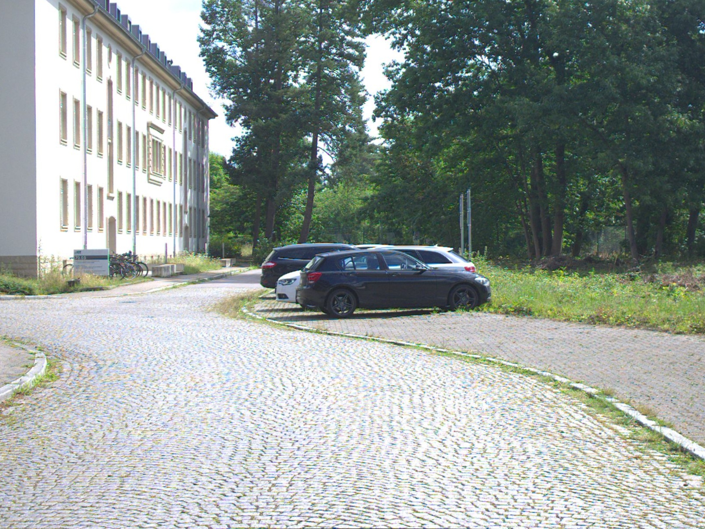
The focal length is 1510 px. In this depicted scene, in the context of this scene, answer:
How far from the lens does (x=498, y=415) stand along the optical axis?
45.5ft

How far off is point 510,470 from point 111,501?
2.90m

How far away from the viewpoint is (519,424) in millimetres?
13121

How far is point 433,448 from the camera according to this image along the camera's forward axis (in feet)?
37.3

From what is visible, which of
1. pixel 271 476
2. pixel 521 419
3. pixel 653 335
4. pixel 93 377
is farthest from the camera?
pixel 653 335

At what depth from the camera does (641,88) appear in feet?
221

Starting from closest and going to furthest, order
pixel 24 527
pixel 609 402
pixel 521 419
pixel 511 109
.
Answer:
pixel 24 527
pixel 521 419
pixel 609 402
pixel 511 109

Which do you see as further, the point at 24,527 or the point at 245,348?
the point at 245,348

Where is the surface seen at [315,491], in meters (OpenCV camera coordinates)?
(-0.23, 1.39, 9.29)

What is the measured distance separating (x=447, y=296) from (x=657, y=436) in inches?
796

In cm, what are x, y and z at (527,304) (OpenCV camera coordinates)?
(375, 86, 3230)

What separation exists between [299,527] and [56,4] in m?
52.2

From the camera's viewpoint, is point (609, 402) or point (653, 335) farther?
point (653, 335)

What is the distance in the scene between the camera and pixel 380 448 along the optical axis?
37.3ft

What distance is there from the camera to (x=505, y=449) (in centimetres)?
1152

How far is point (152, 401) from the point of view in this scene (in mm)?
15007

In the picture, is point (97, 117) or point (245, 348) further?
point (97, 117)

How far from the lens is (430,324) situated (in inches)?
1191

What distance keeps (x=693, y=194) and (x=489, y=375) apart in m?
51.3

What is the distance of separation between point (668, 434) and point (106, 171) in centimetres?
5836

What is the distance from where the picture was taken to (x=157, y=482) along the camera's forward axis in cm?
976

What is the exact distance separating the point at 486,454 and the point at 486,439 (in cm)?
102

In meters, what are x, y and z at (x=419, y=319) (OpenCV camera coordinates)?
(1.40, 1.15, 31.66)
